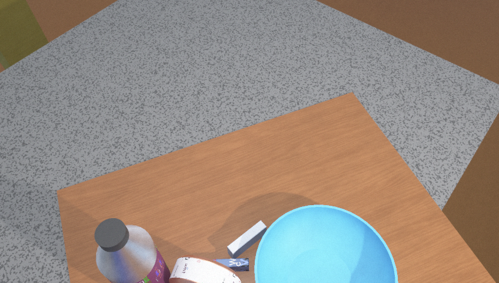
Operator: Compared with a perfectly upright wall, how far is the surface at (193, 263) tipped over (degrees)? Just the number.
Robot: 72
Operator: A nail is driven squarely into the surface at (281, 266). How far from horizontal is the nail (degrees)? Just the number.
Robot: 62
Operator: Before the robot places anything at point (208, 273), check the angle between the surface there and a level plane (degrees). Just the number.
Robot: 11
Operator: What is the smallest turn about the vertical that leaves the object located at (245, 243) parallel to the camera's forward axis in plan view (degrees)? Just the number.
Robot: 51
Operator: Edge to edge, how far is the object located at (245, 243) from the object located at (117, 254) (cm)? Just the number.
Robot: 8.1
